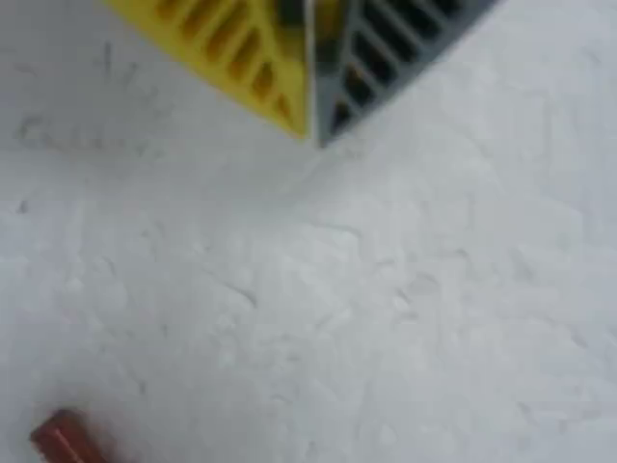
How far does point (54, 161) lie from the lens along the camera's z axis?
15.8cm

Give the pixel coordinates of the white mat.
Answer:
(406, 317)

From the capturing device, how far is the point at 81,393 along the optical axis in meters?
0.161

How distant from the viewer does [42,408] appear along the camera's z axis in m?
0.162

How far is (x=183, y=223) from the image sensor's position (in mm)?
158

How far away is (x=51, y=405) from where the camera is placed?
0.161 metres
